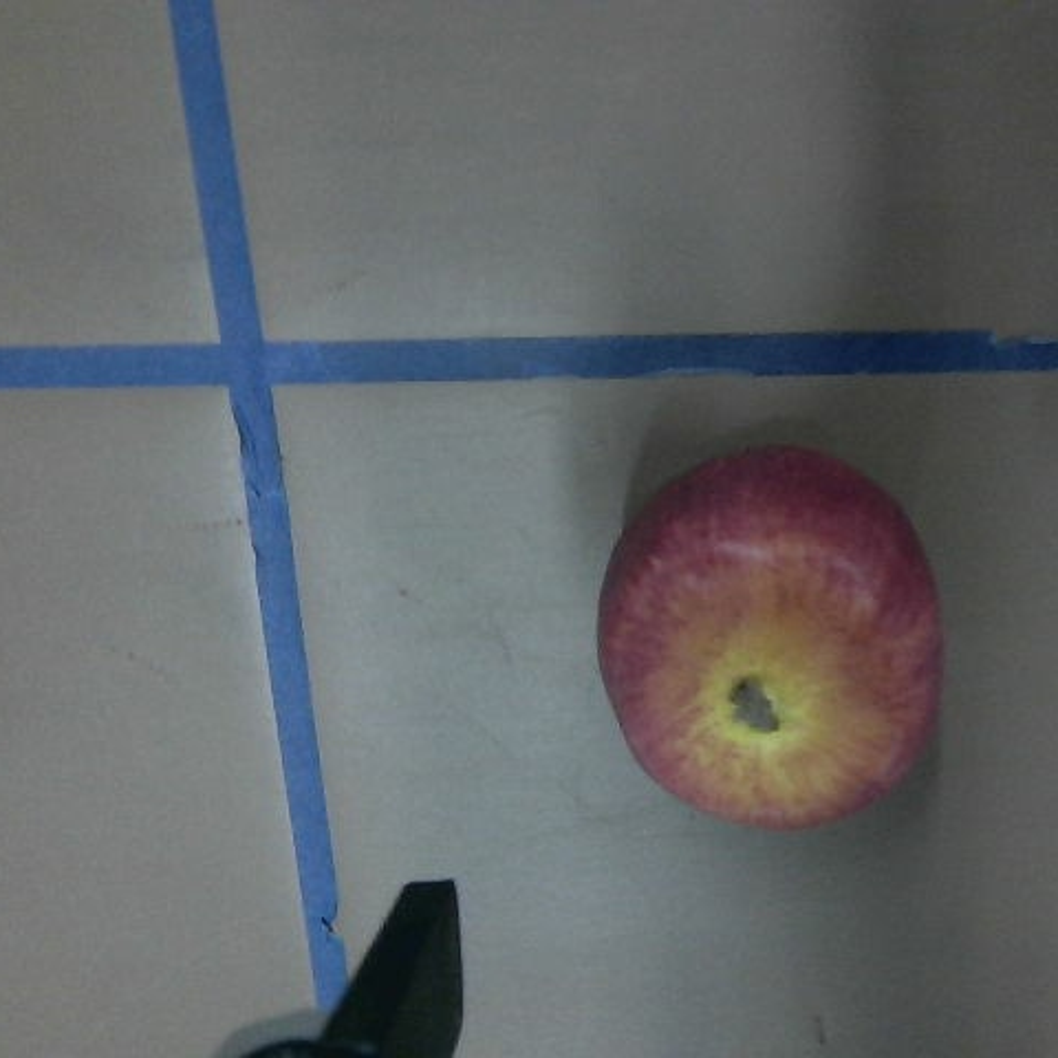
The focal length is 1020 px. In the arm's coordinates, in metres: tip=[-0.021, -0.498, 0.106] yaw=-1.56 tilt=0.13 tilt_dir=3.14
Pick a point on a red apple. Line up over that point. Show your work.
Red apple: at (772, 635)
Spot straight below the gripper: (749, 772)
Gap right in the picture ≈ 0.004 m
Gap up in the picture ≈ 0.029 m
Picture right, in the arm's axes = (cos(yaw), sin(yaw)) = (cos(-1.56), sin(-1.56)) = (0.011, -1.000)
Picture up, in the arm's axes = (-sin(yaw), cos(yaw)) = (1.000, 0.011)
Move = gap right × picture right + gap up × picture up = 0.004 × (0.011, -1.000) + 0.029 × (1.000, 0.011) = (0.029, -0.004) m
Goal = tip + move = (-0.021, -0.498) + (0.029, -0.004) = (0.008, -0.502) m
Length of the move = √(0.029² + (-0.004)²) = 0.029 m
Lined up before moving (within 0.02 m)? 0.029 ≥ 0.02, so no
